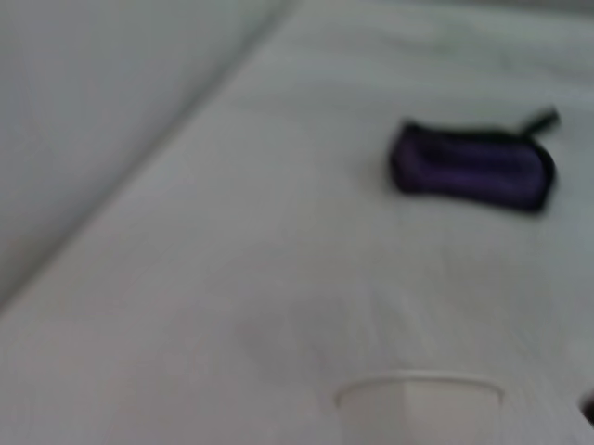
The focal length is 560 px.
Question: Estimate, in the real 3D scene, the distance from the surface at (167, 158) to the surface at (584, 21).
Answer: 21.0 inches.

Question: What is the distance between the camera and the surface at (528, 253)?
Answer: 15.7 inches.

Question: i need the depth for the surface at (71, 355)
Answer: 14.0 inches.

